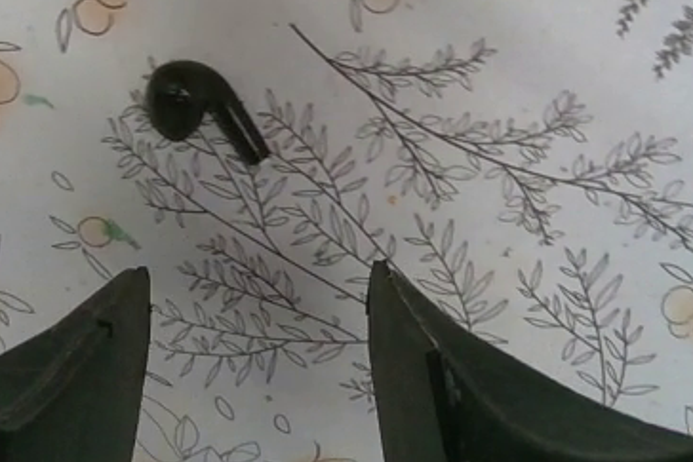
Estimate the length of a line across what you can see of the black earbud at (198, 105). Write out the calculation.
Physical span ≈ 2.5 cm
Edges: (146, 89), (251, 122)
Span in pixels = sqrt((251 - 146)^2 + (122 - 89)^2) = 110 px
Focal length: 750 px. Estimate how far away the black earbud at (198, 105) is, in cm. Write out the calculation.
Depth = focal length * physical span / span in pixels = 750 * 2.5 / 110 = 17.0 cm
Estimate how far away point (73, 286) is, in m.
0.19
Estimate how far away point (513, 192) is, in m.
0.17
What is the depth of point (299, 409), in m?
0.19
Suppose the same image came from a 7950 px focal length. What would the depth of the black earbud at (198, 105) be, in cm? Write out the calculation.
Depth = focal length * physical span / span in pixels = 7950 * 2.5 / 110 = 180.7 cm
